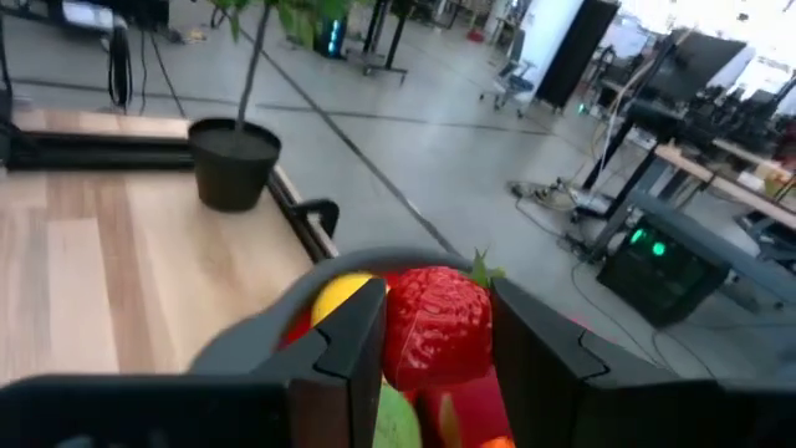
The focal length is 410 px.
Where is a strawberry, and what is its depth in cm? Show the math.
Location: (438, 337)
Edge pixels: (437, 385), (445, 268)
Size in the image = sqrt((445 - 437)^2 + (385 - 268)^2) = 117 px
Real size: about 2.8 cm
Distance = focal length * real size / size in the image = 410 * 2.8 / 117 = 9.8 cm
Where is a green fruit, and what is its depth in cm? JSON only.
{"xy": [402, 416], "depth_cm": 14.4}
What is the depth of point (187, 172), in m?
0.609
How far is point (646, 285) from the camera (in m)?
2.398
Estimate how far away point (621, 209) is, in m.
2.622
